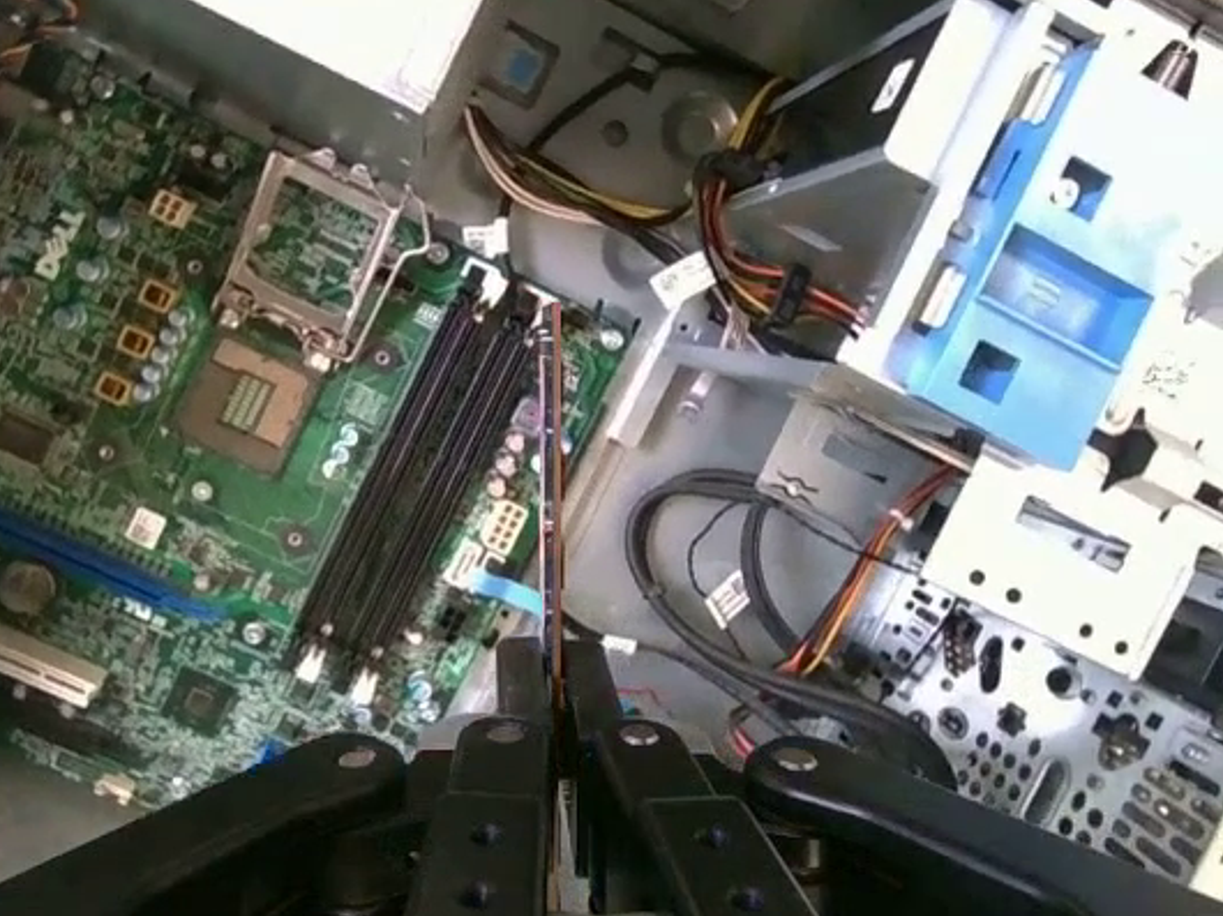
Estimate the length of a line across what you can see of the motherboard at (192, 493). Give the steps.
True span: about 24.6 cm
Opposite edges: (69, 774), (337, 166)
Apparent span = sqrt((337 - 69)^2 + (774 - 166)^2) = 664 px
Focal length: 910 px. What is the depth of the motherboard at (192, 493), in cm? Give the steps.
Distance from the camera = focal length * true span / apparent span = 910 * 24.6 / 664 = 33.7 cm
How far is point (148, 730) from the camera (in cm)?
34.0
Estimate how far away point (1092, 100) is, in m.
0.189
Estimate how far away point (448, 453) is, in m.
0.335
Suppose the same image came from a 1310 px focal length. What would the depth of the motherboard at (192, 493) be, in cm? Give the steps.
Distance from the camera = focal length * true span / apparent span = 1310 * 24.6 / 664 = 48.5 cm
